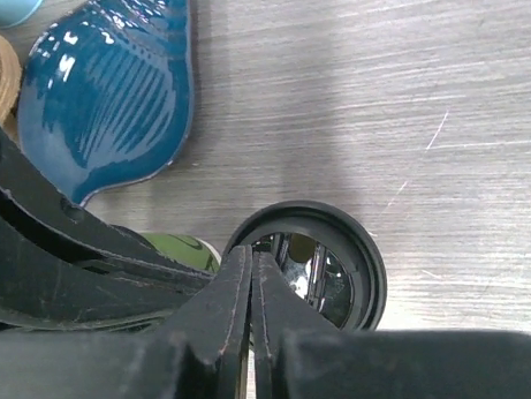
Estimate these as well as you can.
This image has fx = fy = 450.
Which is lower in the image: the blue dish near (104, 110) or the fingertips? the fingertips
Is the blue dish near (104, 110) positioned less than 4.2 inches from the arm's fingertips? no
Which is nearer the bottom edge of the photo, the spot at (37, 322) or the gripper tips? the spot at (37, 322)
